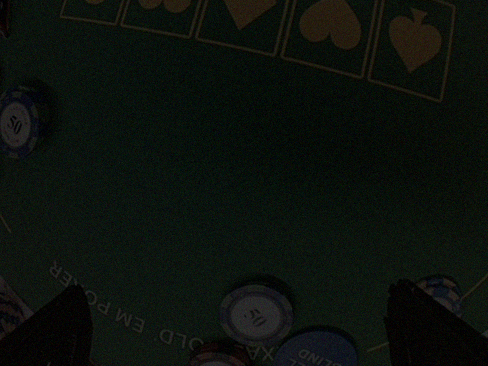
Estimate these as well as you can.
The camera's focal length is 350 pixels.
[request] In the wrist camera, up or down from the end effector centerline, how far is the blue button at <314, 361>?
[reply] 10.1cm down relative to the gripper axis.
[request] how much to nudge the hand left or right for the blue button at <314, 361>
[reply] Estimate: 4.3cm to the right.
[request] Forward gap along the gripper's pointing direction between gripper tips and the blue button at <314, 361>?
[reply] That'd be 3.1cm.
